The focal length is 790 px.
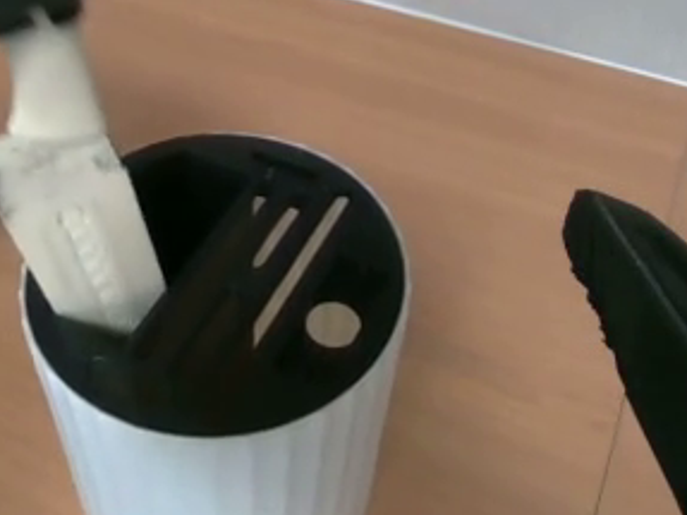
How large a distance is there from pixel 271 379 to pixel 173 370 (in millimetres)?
35

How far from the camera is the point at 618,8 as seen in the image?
2.153 ft

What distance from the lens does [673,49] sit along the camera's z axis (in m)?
0.663

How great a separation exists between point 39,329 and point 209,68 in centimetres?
47.7

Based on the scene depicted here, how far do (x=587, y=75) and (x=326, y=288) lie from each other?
0.466m

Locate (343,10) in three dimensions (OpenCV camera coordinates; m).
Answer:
(-0.002, -0.234, 0.746)

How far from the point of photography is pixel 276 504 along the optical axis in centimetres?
31.5

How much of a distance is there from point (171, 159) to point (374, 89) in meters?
0.408

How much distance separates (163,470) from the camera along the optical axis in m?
0.284

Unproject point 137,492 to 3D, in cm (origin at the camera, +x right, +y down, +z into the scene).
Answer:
(-8.1, 9.2, 30.1)

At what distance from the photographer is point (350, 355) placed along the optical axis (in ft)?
0.966

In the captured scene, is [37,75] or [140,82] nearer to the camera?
[37,75]

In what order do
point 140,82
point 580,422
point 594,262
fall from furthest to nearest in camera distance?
point 140,82 > point 580,422 > point 594,262

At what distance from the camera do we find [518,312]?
554mm

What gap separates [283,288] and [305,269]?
0.012 meters

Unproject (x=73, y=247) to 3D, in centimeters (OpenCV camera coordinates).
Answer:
(-9.5, -0.3, 26.5)

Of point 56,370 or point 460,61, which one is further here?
point 460,61

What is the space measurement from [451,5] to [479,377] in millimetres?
358

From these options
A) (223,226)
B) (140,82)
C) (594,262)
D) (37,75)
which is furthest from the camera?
(140,82)

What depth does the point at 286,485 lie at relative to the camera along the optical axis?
306 mm

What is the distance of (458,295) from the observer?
559 mm

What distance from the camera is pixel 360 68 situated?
2.332ft
